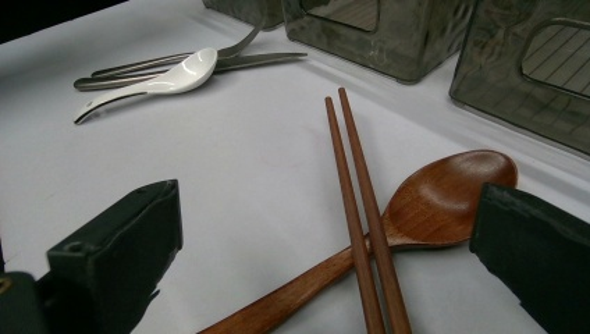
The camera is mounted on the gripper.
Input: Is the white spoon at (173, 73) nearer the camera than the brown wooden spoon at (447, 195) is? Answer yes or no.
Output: No
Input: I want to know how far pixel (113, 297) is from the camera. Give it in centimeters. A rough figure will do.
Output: 6 cm
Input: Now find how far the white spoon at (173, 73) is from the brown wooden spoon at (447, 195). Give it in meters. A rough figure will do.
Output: 0.23 m
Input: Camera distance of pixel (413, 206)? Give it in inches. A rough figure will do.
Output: 6 in
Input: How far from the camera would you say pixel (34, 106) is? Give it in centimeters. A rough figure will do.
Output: 29 cm
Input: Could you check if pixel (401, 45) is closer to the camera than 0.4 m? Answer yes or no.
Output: Yes
